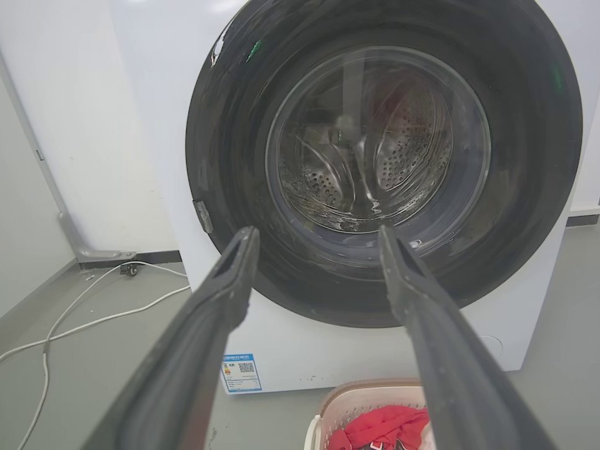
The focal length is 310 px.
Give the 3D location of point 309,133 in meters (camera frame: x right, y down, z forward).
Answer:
(0.014, -0.132, 0.442)

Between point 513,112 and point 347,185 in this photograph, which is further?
point 347,185

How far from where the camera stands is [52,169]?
107.9cm

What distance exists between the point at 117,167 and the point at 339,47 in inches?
38.37

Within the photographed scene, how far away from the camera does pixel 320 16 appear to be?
1.039 ft

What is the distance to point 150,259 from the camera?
1.239m

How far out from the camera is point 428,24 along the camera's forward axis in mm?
313

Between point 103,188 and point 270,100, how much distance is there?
38.13 inches

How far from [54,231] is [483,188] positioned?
1.322m

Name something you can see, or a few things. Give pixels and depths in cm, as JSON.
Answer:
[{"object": "door", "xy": [383, 156], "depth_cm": 46.3}]

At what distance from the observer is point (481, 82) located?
1.105 ft

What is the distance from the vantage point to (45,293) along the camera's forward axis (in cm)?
111.9

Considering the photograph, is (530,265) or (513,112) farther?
(530,265)

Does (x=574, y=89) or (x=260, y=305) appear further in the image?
(x=260, y=305)

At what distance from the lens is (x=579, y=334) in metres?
0.678

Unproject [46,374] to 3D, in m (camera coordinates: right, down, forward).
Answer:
(-0.649, 0.384, 0.818)

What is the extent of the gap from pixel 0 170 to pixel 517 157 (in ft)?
4.225

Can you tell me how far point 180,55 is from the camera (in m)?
0.370
